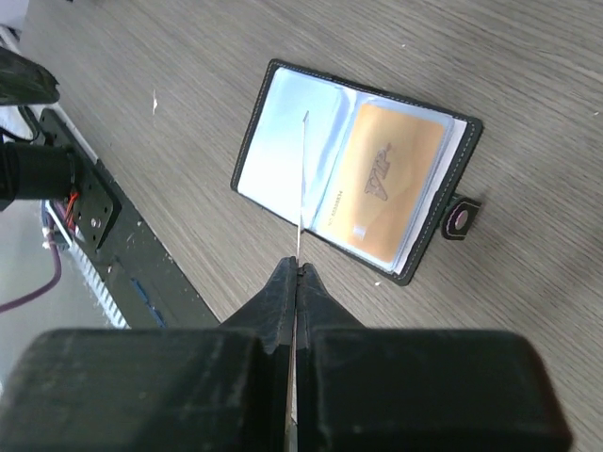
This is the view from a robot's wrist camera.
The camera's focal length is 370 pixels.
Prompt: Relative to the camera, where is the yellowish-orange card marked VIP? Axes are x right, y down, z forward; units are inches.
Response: (2.1, -1.8, 8.5)

